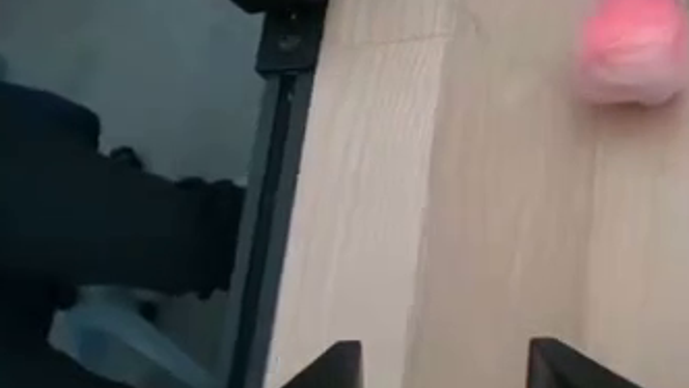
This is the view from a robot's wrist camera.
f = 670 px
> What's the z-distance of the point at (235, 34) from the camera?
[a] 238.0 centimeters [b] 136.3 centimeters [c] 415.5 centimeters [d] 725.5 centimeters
b
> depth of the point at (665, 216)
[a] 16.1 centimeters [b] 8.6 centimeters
a
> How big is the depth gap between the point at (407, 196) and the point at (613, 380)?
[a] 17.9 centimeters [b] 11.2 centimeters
b
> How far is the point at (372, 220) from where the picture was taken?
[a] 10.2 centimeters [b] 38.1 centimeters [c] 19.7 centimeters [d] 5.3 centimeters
c
